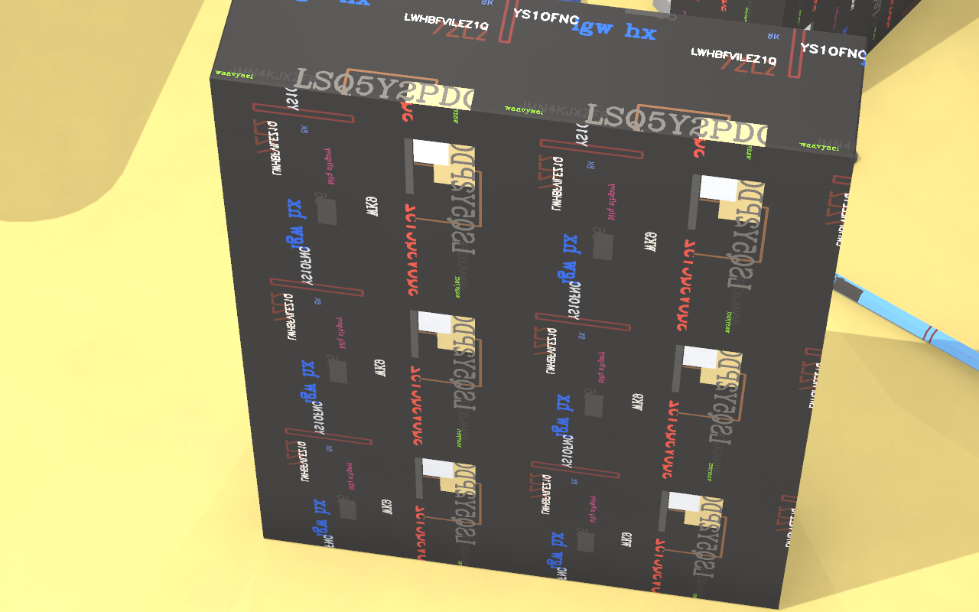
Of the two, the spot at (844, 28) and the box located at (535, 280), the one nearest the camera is the box located at (535, 280).
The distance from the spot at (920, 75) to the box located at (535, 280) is 39 cm.
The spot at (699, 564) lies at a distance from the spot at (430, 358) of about 16 cm.
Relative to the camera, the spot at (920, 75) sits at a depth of 131 cm.
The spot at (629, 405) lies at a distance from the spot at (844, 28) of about 31 cm.
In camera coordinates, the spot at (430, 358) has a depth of 103 cm.
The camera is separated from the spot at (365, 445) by 109 cm.
